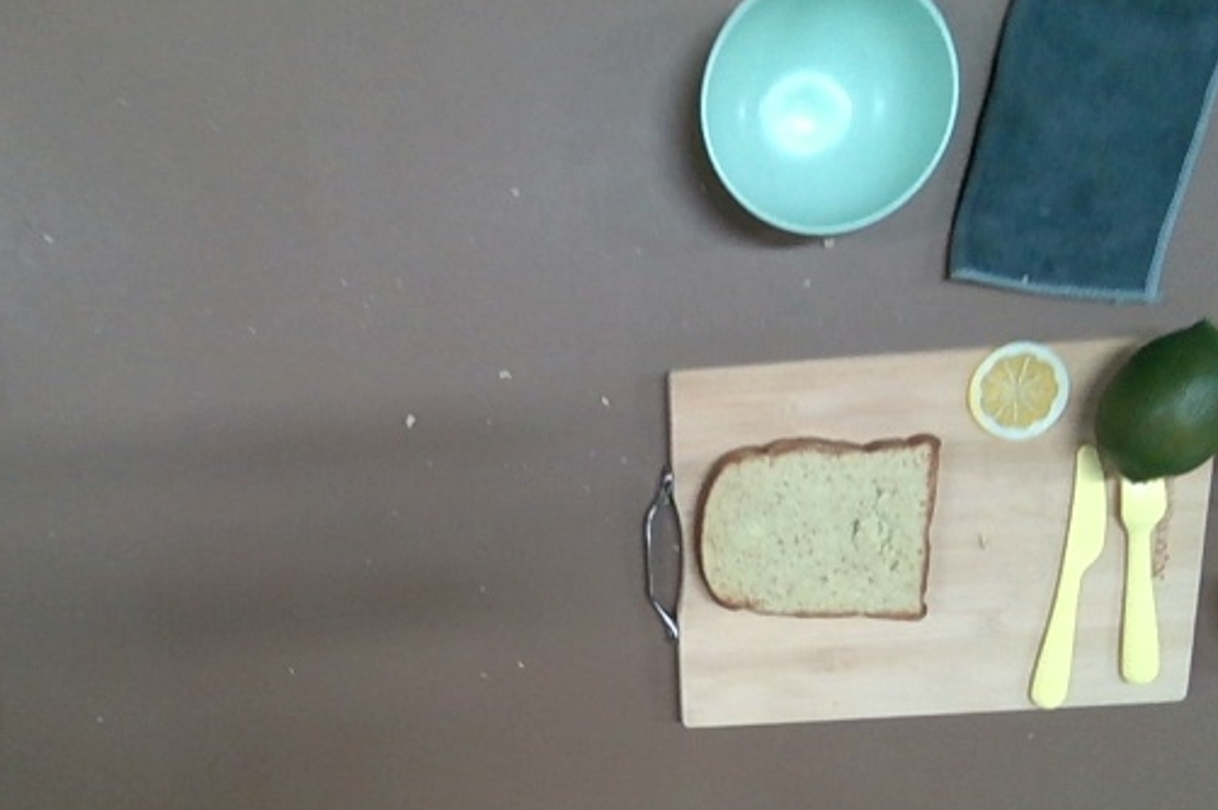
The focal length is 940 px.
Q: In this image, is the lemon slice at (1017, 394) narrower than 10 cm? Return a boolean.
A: True
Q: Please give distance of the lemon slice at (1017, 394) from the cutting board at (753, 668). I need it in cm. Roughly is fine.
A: Roughly 23 cm
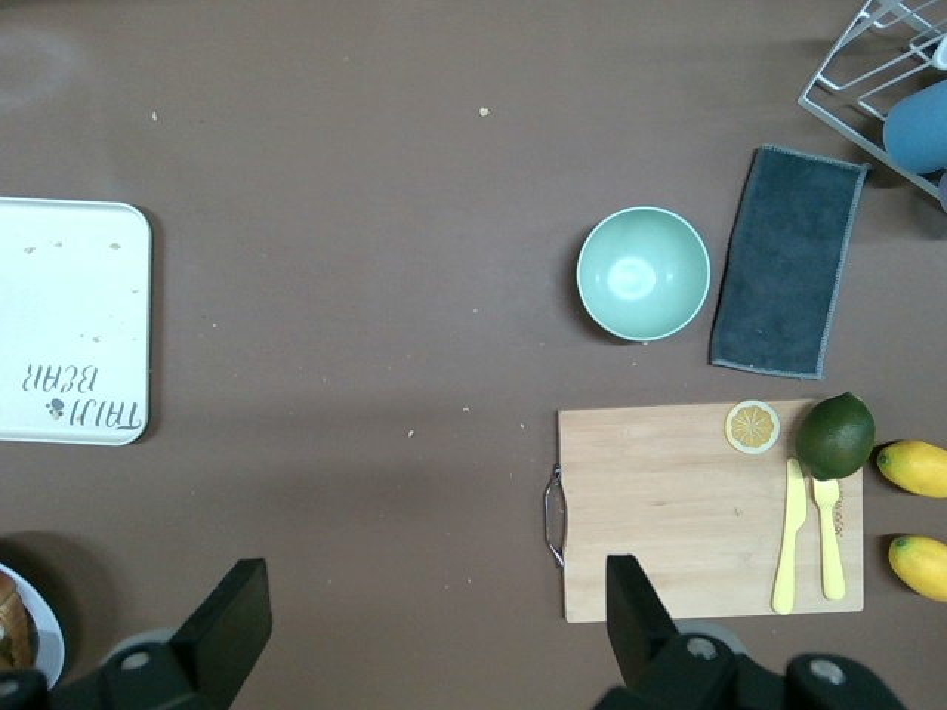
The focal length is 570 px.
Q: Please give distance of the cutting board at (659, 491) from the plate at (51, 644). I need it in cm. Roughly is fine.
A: Roughly 68 cm
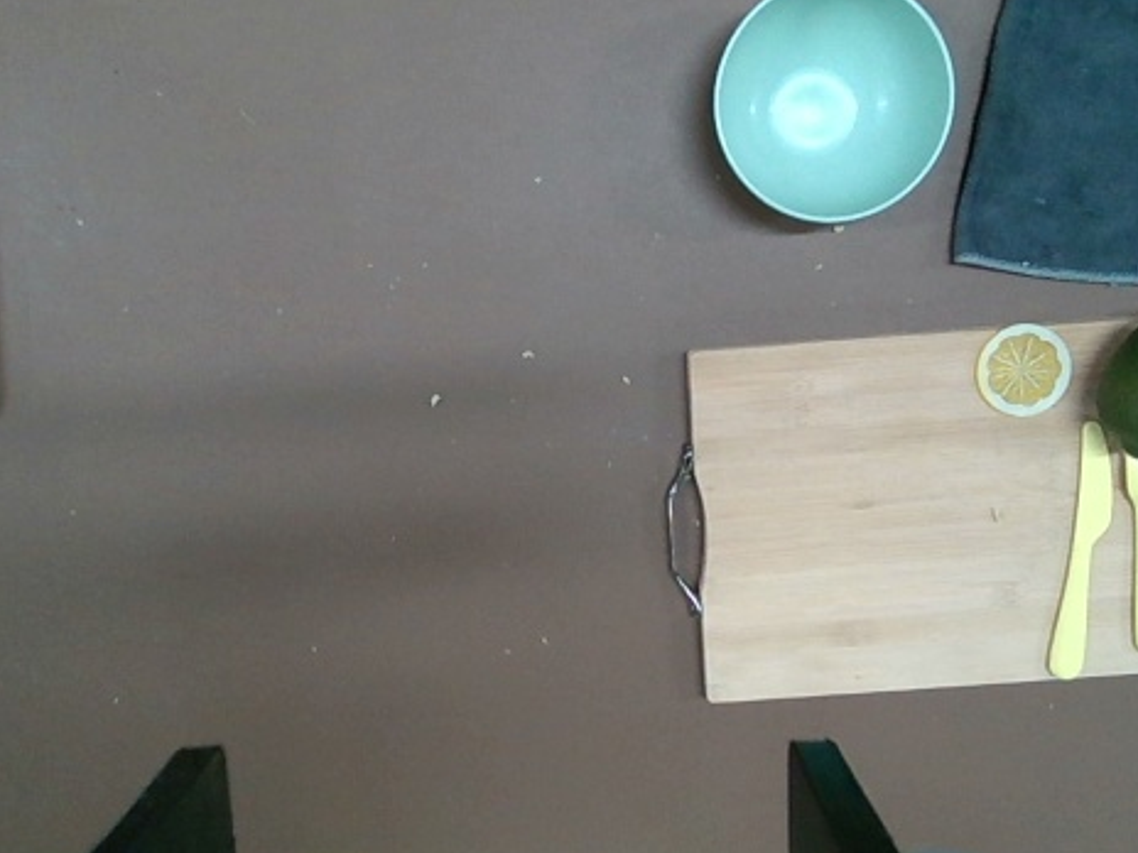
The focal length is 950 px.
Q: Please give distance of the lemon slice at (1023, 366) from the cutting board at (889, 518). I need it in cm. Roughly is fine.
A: Roughly 13 cm
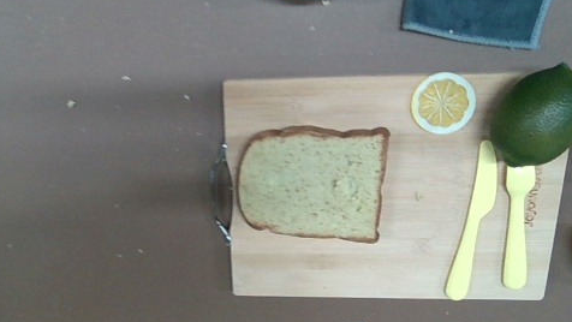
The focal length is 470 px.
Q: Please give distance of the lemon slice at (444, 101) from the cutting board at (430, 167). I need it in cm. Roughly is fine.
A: Roughly 7 cm
